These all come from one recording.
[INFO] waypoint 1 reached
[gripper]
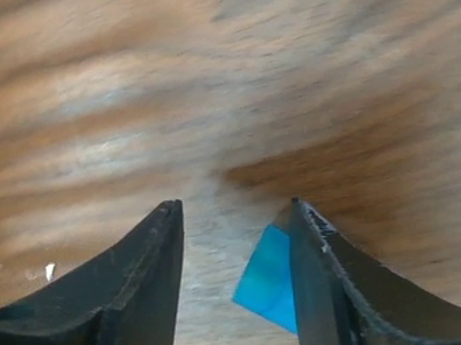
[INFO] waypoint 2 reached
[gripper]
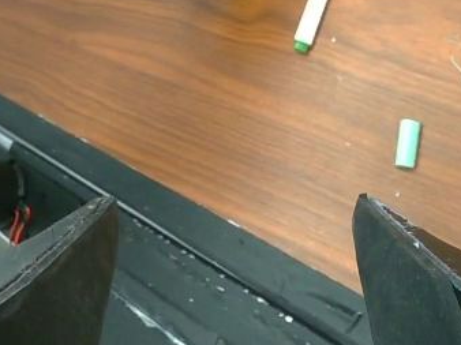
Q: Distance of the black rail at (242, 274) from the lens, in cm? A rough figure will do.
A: about 40 cm
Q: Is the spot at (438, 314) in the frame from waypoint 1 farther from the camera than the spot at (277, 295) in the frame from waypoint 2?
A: no
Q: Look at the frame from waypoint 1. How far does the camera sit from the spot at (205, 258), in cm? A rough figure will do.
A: about 17 cm
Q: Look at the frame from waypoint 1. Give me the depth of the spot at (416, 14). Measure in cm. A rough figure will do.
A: about 13 cm
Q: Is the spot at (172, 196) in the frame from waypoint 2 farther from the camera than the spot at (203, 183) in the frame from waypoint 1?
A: yes
